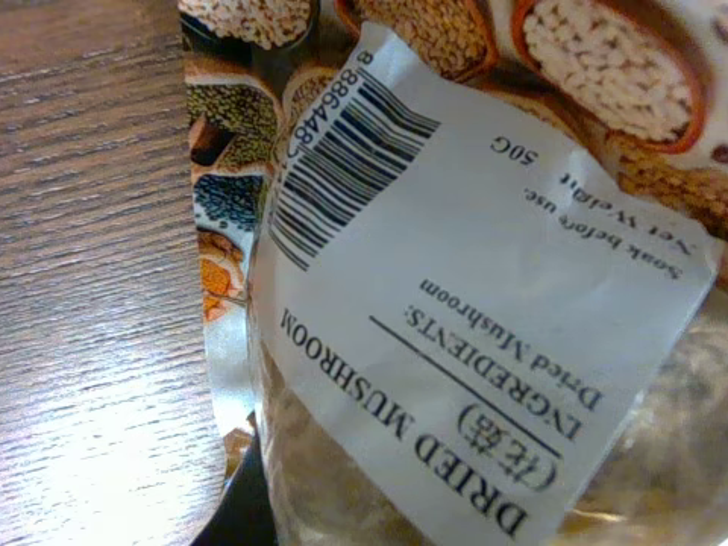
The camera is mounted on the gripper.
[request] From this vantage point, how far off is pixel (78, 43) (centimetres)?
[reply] roughly 6.9 cm
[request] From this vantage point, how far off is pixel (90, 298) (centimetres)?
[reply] roughly 8.6 cm
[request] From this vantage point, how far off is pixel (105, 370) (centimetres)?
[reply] roughly 9.2 cm
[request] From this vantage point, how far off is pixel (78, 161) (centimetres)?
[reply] roughly 7.6 cm
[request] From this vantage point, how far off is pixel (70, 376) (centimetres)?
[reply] roughly 9.1 cm
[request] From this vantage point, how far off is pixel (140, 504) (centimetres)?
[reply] roughly 10.6 cm
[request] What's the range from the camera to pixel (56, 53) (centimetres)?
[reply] roughly 6.9 cm
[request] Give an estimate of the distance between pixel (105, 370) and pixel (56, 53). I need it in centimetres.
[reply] roughly 5.4 cm
